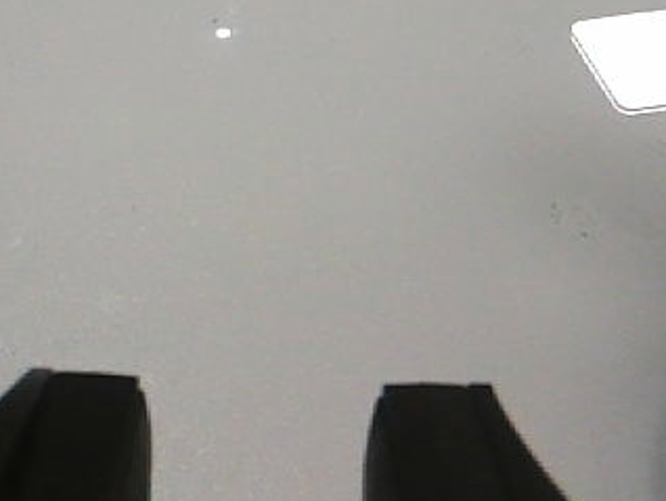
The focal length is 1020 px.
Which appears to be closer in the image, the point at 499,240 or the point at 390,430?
the point at 390,430

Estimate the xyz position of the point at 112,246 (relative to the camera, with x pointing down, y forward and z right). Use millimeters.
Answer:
(-2, 447, -97)

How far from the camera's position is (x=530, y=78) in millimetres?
536

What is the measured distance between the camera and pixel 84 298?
1.401 feet

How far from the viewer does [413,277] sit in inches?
17.39

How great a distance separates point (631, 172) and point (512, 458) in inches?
16.14

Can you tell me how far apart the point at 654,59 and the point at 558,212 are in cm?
13.3

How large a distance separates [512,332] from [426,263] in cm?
4.8

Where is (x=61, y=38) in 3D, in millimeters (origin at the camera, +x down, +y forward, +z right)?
(-115, 547, -147)

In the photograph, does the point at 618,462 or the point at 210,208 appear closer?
the point at 618,462

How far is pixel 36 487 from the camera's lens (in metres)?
0.094

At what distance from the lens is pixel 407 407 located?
0.111 metres

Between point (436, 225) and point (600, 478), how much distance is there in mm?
133

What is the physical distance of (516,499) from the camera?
9.6 cm

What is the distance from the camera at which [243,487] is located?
0.371 m

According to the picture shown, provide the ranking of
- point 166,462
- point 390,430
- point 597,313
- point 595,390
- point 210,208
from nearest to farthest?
point 390,430, point 166,462, point 595,390, point 597,313, point 210,208

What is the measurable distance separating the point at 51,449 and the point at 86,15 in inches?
19.64

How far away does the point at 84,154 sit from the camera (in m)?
0.486

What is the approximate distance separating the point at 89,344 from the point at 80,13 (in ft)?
0.760

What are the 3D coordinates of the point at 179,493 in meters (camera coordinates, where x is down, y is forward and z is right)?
(0.087, 0.369, -0.055)

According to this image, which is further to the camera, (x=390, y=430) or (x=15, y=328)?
(x=15, y=328)

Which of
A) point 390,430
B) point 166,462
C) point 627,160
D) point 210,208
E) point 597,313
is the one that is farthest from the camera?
point 627,160

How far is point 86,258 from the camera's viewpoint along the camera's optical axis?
1.447 ft
